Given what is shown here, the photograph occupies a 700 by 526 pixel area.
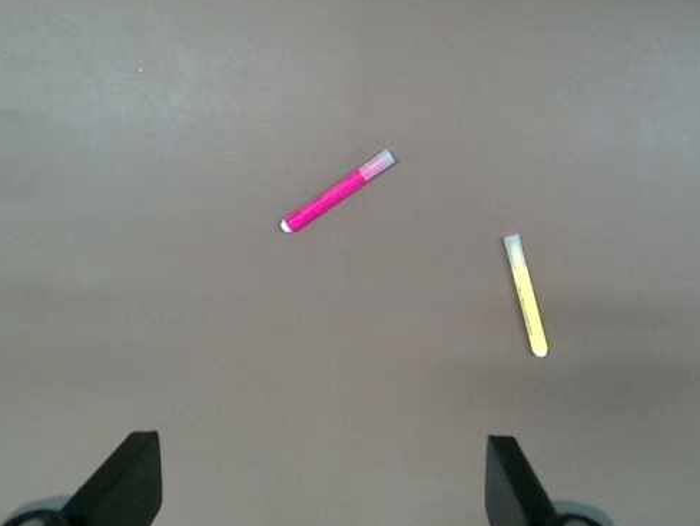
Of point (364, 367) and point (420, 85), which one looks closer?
point (420, 85)

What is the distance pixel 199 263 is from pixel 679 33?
0.544m

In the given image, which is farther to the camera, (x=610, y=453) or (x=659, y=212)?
(x=610, y=453)

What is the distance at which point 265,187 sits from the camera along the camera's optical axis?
1.900 ft

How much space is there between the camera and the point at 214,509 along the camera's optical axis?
64.0 cm

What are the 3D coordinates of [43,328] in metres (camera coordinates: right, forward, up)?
(-0.336, 0.615, -0.072)

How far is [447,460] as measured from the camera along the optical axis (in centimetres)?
61.7

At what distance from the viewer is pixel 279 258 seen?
1.937 feet

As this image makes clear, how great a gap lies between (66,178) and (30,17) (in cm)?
16.5

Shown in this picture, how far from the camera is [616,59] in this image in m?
0.541

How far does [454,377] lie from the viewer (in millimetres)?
602

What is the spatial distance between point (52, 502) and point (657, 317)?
2.317 ft

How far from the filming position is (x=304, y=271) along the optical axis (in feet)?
1.940

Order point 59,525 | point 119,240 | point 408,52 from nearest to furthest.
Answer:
point 59,525 < point 408,52 < point 119,240

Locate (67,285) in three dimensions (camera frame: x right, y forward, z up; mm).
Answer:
(-305, 606, -25)

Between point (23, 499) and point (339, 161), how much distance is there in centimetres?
52.9

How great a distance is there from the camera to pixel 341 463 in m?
0.624

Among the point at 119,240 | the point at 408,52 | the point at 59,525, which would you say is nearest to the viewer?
the point at 59,525

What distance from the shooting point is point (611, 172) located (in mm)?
559

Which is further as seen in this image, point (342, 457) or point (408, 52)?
point (342, 457)

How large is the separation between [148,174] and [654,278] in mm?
545

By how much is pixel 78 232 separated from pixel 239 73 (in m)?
0.242

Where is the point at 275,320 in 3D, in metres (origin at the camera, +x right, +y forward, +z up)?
(-0.080, 0.601, -0.061)
